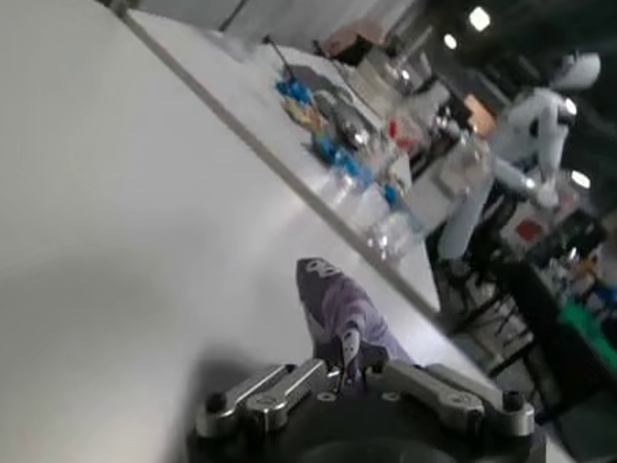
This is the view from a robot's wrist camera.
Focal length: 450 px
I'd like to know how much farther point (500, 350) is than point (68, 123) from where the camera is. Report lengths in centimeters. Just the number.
346.3
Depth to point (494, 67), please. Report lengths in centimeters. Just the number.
593.8
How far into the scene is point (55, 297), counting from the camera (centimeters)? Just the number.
21.9
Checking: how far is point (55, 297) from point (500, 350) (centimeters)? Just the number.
410.9
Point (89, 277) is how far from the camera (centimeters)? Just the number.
24.2
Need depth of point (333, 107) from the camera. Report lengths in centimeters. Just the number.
120.9
